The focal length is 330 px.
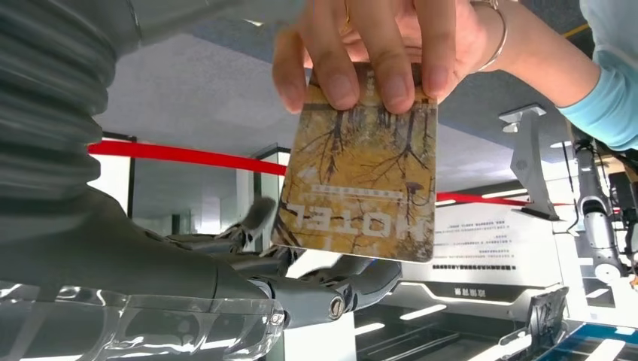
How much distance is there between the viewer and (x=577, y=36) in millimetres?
1564

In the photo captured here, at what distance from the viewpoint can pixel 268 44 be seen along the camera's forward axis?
1.833 meters

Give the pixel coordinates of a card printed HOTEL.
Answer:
[360, 161]

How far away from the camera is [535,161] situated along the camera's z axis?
2395 mm

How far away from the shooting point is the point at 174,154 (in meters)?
1.047

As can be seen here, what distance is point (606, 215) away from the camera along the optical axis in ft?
4.458

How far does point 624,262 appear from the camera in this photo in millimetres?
1332

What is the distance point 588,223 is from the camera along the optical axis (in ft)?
4.624

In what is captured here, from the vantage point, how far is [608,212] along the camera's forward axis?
1.356m
